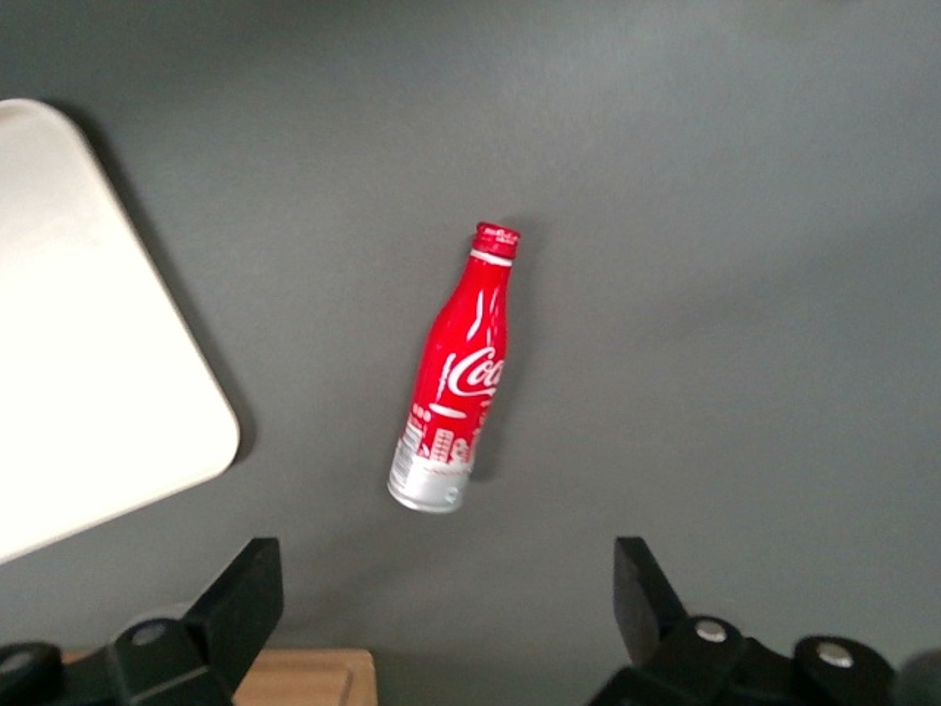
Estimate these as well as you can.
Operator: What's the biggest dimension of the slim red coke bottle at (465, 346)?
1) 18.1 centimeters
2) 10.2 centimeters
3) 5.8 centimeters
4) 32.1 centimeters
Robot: 1) 18.1 centimeters
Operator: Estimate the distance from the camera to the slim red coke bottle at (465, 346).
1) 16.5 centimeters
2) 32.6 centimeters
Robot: 2) 32.6 centimeters
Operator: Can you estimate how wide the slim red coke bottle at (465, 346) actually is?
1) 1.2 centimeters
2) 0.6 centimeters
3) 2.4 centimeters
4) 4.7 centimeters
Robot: 4) 4.7 centimeters
